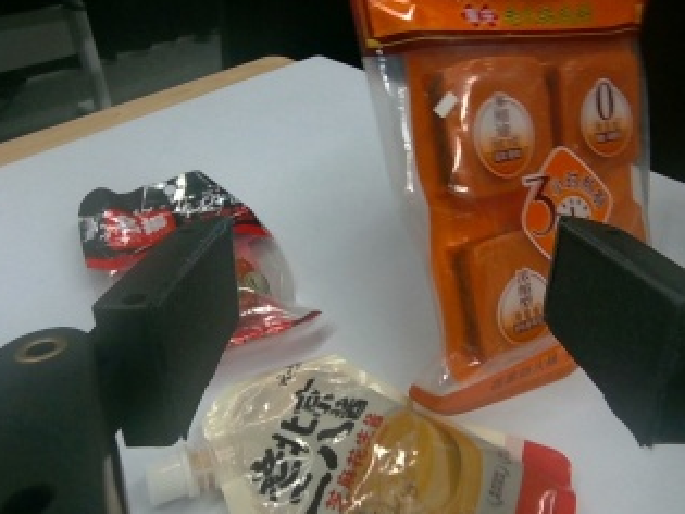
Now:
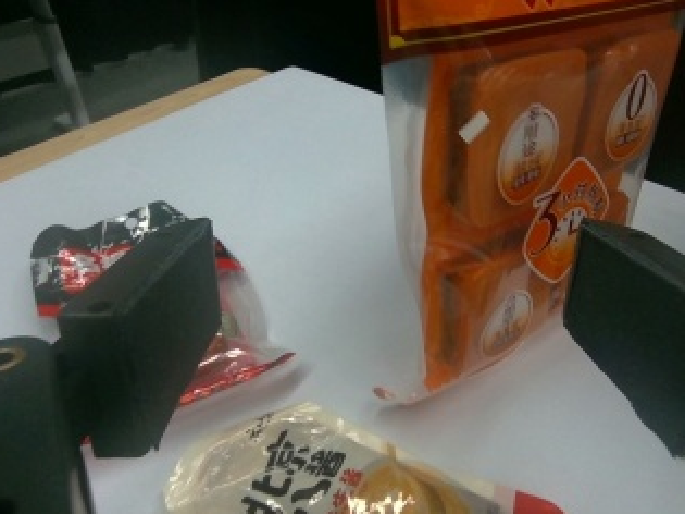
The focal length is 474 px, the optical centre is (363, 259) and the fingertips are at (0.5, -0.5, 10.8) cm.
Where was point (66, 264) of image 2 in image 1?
[110, 224]
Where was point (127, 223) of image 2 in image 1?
[165, 190]
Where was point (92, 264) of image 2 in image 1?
[134, 225]
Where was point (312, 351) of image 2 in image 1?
[338, 310]
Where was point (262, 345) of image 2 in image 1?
[290, 304]
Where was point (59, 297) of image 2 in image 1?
[104, 252]
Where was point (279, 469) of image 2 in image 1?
[306, 412]
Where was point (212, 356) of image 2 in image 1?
[245, 309]
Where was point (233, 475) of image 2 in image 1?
[264, 415]
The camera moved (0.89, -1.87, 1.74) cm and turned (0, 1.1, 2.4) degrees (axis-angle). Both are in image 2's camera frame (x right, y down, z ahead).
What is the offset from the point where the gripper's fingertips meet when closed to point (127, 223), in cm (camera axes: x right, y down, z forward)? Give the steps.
Match in image 1: (165, 190)
Lens distortion: small
With the camera's turn undone = (165, 190) rotated by (0, -1.1, -2.4) degrees = (151, 198)
Parallax in y = 198 - 223 = -25 px
Pixels from centre = 198 - 259 = -61 px
Depth = (focal length · move down - pixels from centre · move ahead) / parallax = (474 · (-1.87) - (-61) · 1.74) / (-25) = (-886.38 - (-106.14)) / (-25) = -780.24 / (-25) = 31.2 cm
Right of the camera = (x - centre x) · depth / focal length = (127 - 363) · 31.2 / 474 = -15.5 cm
Down from the camera = (y - centre y) · depth / focal length = (223 - 259) · 31.2 / 474 = -2.4 cm
Offset = (right, down, depth) - fingertips = (-15.5, -2.4, 31.2) - (0.5, -0.5, 10.8) = (-16.0, -1.9, 20.4) cm
Is that point where the fingertips would close? no
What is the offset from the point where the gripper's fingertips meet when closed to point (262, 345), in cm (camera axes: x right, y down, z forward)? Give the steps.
Match in image 1: (290, 304)
Lens distortion: small
With the camera's turn undone = (290, 304) rotated by (0, -1.1, -2.4) degrees = (283, 307)
Parallax in y = 307 - 345 = -38 px
Pixels from centre = 307 - 259 = 48 px
Depth = (focal length · move down - pixels from centre · move ahead) / parallax = (474 · (-1.87) - 48 · 1.74) / (-38) = (-886.38 - 83.52) / (-38) = -969.9 / (-38) = 25.5 cm
Right of the camera = (x - centre x) · depth / focal length = (262 - 363) · 25.5 / 474 = -5.4 cm
Down from the camera = (y - centre y) · depth / focal length = (345 - 259) · 25.5 / 474 = 4.6 cm
Offset = (right, down, depth) - fingertips = (-5.4, 4.6, 25.5) - (0.5, -0.5, 10.8) = (-5.9, 5.1, 14.7) cm
Is that point where the fingertips would close? no
